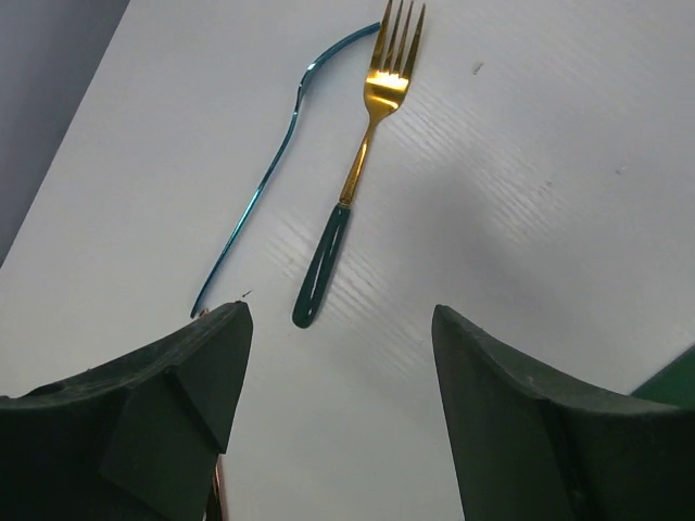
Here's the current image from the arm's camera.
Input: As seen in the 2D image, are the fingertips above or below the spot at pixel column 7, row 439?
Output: above
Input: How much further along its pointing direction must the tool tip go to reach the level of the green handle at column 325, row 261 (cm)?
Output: 8.2
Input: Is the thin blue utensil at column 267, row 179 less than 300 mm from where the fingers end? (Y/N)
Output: Y
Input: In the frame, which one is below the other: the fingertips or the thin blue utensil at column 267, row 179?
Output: the fingertips
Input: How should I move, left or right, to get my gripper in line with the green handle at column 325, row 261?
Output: left
